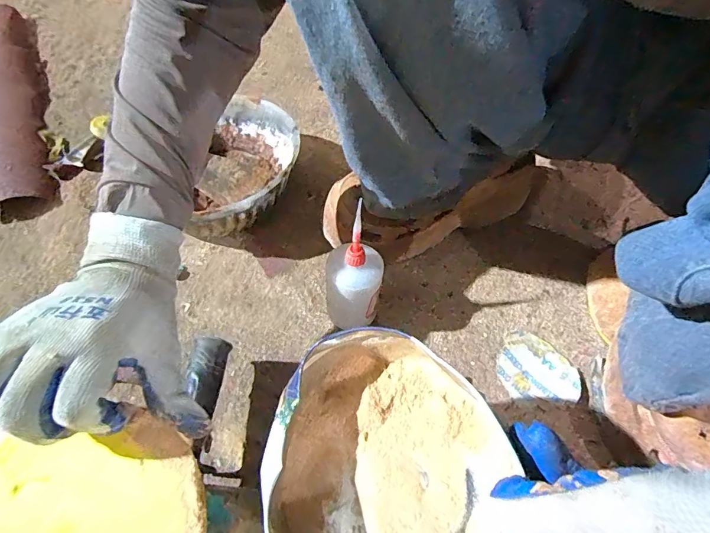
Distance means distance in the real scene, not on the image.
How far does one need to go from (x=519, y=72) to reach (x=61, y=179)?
1.883 feet

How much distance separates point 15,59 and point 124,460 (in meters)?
0.762

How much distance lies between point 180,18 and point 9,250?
1.258ft

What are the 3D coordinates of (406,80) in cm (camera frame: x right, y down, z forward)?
(2.8, -10.1, 23.1)

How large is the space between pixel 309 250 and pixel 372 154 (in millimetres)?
217

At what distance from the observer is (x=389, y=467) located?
0.278 m

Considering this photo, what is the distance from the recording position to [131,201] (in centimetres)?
29.1

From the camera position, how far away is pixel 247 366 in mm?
426

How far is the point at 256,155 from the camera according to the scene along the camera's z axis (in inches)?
22.81

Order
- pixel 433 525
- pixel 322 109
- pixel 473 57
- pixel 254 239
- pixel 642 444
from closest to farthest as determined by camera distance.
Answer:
1. pixel 473 57
2. pixel 433 525
3. pixel 642 444
4. pixel 254 239
5. pixel 322 109

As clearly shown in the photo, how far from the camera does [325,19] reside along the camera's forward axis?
20.6 cm

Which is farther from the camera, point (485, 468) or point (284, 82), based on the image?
point (284, 82)

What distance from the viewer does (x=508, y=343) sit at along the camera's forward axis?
0.430 m

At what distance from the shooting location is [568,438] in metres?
0.393

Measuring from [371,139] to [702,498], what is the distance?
0.816 feet

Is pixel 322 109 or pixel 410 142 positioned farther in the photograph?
pixel 322 109

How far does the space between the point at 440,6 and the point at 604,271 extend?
371 millimetres

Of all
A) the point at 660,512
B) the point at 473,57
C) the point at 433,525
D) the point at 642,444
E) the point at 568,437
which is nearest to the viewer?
the point at 660,512

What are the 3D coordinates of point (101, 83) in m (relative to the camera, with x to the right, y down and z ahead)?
(-0.407, -0.294, 0.683)

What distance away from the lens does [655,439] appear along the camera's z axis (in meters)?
0.344

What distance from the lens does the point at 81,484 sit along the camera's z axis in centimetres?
25.4

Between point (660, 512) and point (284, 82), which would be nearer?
point (660, 512)

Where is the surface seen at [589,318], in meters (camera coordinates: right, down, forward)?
(0.250, 0.055, 0.453)
